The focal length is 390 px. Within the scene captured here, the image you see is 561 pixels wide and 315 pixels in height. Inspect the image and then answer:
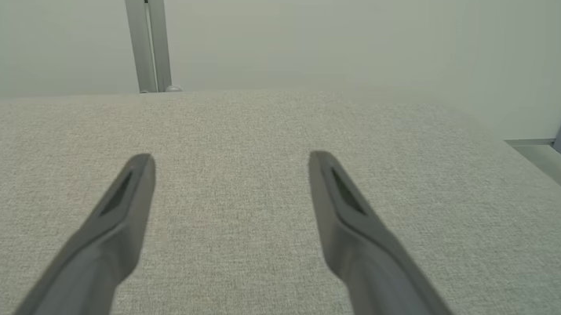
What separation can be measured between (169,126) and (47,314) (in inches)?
14.09

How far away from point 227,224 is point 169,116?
18.6 centimetres

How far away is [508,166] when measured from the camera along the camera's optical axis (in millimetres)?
404

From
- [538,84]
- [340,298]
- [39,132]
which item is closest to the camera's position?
[340,298]

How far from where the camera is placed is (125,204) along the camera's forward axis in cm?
8.3

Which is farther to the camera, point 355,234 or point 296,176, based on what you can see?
point 296,176

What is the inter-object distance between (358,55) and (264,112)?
483 millimetres

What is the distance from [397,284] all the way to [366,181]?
0.28 meters

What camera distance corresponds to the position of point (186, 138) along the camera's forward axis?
15.07 inches

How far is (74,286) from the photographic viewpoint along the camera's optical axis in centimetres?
6.4

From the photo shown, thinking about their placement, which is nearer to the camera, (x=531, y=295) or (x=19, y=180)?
(x=531, y=295)

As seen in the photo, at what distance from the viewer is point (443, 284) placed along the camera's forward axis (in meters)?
0.27

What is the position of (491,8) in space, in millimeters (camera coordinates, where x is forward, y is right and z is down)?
(845, 431, -309)

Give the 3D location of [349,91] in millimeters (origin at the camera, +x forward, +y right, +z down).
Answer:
(522, 88, -87)

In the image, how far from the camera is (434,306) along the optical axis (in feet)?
0.23

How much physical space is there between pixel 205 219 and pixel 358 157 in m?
0.16

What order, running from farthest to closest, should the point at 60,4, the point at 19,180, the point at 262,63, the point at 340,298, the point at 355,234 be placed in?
the point at 262,63, the point at 60,4, the point at 19,180, the point at 340,298, the point at 355,234

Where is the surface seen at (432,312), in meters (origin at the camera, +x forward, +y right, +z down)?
(0.068, 0.024, 0.025)

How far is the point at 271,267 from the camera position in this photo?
262 millimetres

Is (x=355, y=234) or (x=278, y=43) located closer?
(x=355, y=234)

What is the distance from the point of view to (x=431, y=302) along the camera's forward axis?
69 millimetres

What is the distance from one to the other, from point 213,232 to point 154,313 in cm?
7.1

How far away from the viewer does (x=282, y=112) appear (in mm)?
448
